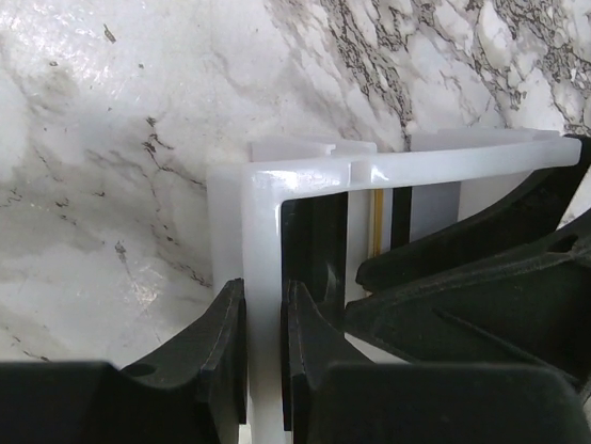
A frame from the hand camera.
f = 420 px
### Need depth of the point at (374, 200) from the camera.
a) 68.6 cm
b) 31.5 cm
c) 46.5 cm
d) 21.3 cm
d

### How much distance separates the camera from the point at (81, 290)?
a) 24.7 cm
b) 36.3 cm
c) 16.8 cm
c

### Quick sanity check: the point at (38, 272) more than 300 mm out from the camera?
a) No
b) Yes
a

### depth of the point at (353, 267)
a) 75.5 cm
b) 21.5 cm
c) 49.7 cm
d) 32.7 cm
b

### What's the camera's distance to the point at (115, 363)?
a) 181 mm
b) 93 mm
a

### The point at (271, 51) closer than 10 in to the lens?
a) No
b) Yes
b

